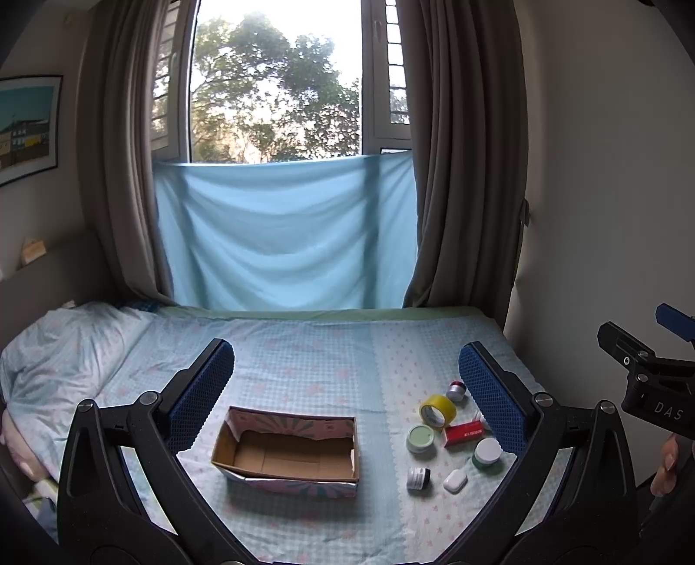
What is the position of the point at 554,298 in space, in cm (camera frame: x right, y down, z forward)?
(77.5, 11.9, 77.5)

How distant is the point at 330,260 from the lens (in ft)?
4.088

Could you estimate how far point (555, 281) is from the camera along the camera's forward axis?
77.4 centimetres

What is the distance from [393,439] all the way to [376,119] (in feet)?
3.785

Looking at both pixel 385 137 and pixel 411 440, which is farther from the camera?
pixel 385 137

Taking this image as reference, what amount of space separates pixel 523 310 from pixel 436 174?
694 millimetres

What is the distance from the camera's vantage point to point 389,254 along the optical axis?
1244mm

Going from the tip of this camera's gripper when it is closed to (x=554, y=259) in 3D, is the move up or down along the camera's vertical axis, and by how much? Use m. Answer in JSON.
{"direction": "up", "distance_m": 0.060}

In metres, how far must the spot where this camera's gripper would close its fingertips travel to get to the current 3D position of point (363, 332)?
0.865

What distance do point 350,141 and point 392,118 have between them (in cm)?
21.5

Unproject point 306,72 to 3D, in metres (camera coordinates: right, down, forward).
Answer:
(-0.183, -0.859, 0.949)

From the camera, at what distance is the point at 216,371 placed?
98mm

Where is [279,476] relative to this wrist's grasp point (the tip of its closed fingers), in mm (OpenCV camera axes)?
(-133, 377, 262)

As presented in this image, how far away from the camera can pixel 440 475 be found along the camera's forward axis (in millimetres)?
456

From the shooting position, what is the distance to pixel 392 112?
39.69 inches

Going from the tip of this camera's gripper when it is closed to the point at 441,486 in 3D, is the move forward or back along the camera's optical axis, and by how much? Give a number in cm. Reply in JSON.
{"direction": "forward", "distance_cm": 29.7}

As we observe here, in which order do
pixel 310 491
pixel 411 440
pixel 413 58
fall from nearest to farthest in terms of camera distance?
pixel 310 491 → pixel 411 440 → pixel 413 58

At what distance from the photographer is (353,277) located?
4.210 ft

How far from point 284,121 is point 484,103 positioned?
83.9 cm

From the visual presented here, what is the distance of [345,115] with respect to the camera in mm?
1041

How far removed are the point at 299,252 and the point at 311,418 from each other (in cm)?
80.8

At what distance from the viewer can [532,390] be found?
63.4 cm

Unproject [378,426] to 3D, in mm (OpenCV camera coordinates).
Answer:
(81, 418, 610)

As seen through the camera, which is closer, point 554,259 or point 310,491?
point 310,491

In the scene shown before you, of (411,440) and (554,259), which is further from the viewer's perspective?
(554,259)

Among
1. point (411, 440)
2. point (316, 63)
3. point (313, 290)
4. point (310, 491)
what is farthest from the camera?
point (313, 290)

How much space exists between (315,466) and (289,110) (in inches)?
50.36
